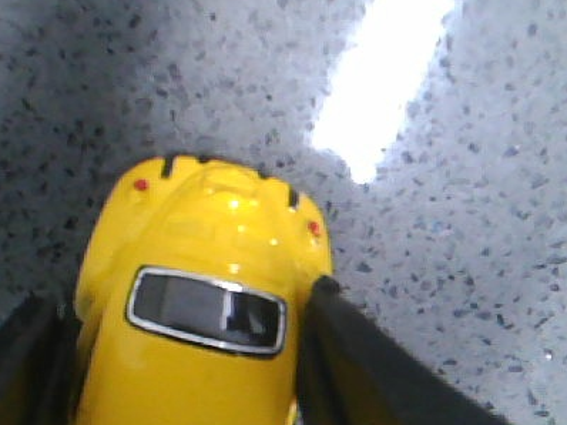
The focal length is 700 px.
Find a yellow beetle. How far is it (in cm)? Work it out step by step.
Pixel: (207, 254)
Edge pixels: (80, 345), (294, 398)
Apparent size = √((294 − 80)² + (398 − 345)²) = 220 px
Real size ≈ 3.7 cm
Distance = focal length × real size / apparent size = 700 × 3.7 / 220 = 11.8 cm
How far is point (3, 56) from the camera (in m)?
0.143
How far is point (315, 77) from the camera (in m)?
0.139
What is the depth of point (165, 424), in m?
0.109
